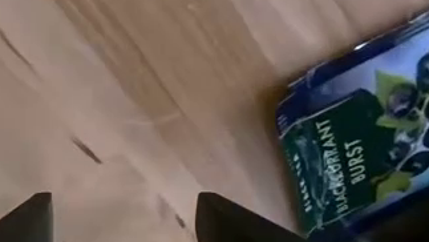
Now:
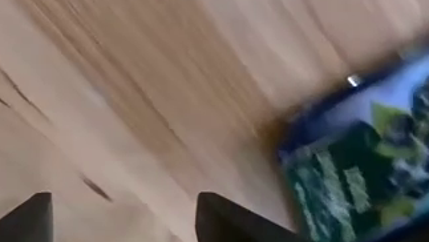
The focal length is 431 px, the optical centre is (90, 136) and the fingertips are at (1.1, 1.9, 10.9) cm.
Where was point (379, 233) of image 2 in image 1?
[373, 207]
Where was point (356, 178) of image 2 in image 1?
[355, 150]
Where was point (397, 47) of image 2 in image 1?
[408, 13]
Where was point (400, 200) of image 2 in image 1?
[397, 174]
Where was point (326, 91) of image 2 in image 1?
[330, 56]
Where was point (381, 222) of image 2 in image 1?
[376, 197]
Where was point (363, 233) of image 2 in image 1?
[357, 206]
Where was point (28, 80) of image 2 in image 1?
[18, 31]
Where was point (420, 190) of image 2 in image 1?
[418, 165]
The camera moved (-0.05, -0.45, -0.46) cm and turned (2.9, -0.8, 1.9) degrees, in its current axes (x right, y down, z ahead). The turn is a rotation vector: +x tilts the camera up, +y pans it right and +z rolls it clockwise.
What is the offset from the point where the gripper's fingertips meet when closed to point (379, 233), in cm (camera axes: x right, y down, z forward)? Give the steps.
Match in image 1: (373, 207)
Lens distortion: small
Without the rotation = (373, 207) rotated by (-2.9, 0.8, -1.9) degrees = (387, 221)
Parallax in y = 221 − 233 = -12 px
Pixels from centre = 221 − 136 = 85 px
Depth = (focal length × move down − pixels from centre × move ahead) / parallax = (431 × (-0.45) − 85 × (-0.46)) / (-12) = (-193.95 − (-39.1)) / (-12) = -154.85 / (-12) = 12.9 cm
Right of the camera = (x − centre x) × depth / focal length = (379 − 90) × 12.9 / 431 = 8.6 cm
Down from the camera = (y − centre y) × depth / focal length = (233 − 136) × 12.9 / 431 = 2.9 cm
From the fingertips = (right, down, depth) − fingertips = (8.6, 2.9, 12.9) − (1.1, 1.9, 10.9) = (7.5, 1.0, 2.0) cm
Is that point where the fingertips would close? no
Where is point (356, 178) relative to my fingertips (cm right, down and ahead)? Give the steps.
Match in image 1: (355, 150)
Lens distortion: small
Without the rotation = (355, 150) rotated by (-2.9, 0.8, -1.9) degrees = (365, 163)
Parallax in y = 163 − 178 = -15 px
Pixels from centre = 163 − 136 = 27 px
Depth = (focal length × move down − pixels from centre × move ahead) / parallax = (431 × (-0.45) − 27 × (-0.46)) / (-15) = (-193.95 − (-12.42)) / (-15) = -181.53 / (-15) = 12.1 cm
Right of the camera = (x − centre x) × depth / focal length = (356 − 90) × 12.1 / 431 = 7.5 cm
Down from the camera = (y − centre y) × depth / focal length = (178 − 136) × 12.1 / 431 = 1.2 cm
From the fingertips = (right, down, depth) − fingertips = (7.5, 1.2, 12.1) − (1.1, 1.9, 10.9) = (6.4, -0.7, 1.2) cm
Is that point where the fingertips would close? no
